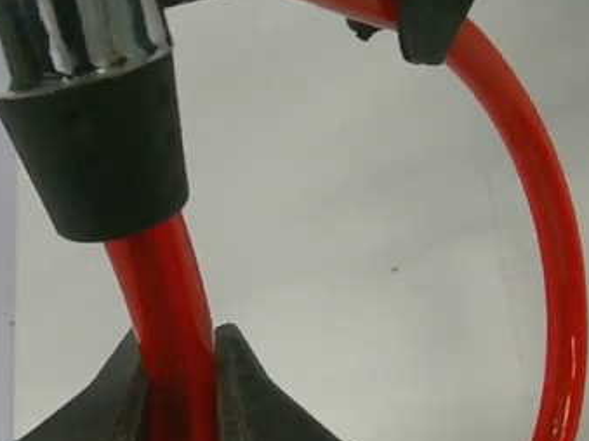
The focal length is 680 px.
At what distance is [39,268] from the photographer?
1.918ft

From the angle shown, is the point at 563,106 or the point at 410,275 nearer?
the point at 563,106

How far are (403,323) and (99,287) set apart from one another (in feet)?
0.887

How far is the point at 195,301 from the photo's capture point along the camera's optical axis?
103 millimetres

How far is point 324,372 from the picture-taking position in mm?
369

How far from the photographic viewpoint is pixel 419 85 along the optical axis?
0.365 metres

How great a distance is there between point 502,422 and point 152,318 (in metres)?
0.245

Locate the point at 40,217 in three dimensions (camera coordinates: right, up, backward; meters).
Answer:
(-0.232, 0.003, -0.597)

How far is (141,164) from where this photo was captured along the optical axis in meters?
0.086

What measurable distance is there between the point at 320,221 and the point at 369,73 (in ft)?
0.282

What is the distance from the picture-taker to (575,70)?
1.034ft

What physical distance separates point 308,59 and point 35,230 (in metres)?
0.322

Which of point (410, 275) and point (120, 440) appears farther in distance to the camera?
point (410, 275)

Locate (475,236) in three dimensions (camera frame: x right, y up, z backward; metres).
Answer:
(0.083, -0.008, -0.330)

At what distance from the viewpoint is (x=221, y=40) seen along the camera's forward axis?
474 millimetres

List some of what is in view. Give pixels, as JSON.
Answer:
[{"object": "red cable", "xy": [179, 400]}]

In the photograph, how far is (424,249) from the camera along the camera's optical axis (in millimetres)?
345
